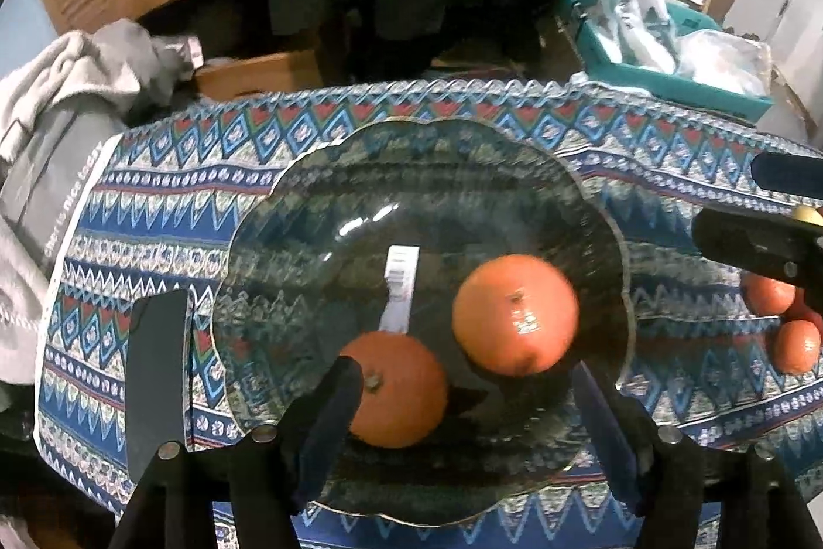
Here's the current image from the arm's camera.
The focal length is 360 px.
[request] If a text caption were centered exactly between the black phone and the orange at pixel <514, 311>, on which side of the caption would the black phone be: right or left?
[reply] left
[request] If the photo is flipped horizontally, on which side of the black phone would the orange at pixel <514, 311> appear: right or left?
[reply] left
